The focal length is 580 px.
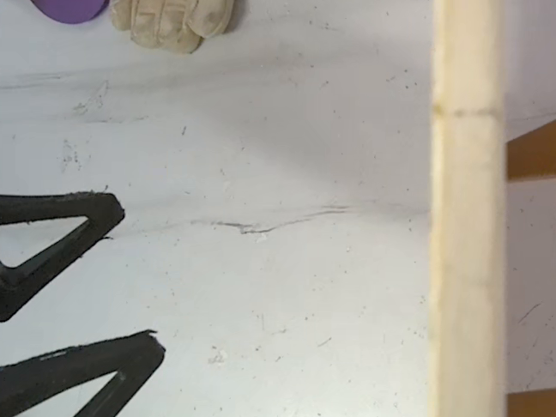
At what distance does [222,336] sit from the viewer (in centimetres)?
49.4

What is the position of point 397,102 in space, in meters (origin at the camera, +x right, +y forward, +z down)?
(0.092, 0.438, -0.076)

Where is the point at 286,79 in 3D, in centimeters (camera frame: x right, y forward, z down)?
(1.1, 49.6, -9.9)

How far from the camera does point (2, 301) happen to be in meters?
0.337

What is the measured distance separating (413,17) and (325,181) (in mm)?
137

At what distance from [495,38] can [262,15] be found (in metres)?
0.474

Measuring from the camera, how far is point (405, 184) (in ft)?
1.393

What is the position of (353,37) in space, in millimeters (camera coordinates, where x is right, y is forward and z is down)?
(63, 467, -128)

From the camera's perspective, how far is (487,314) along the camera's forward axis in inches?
2.38

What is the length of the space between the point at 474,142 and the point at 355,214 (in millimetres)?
383

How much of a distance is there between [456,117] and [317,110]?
41.6 centimetres

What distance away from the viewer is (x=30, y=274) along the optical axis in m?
0.336

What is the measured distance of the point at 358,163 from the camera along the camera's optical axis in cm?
44.9

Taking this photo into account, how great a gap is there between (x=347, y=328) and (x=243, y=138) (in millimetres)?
175

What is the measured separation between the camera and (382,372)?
0.415 metres

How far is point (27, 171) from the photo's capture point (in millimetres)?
641

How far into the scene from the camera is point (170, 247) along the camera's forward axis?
53.5 cm

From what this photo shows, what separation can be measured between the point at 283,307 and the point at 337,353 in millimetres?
57
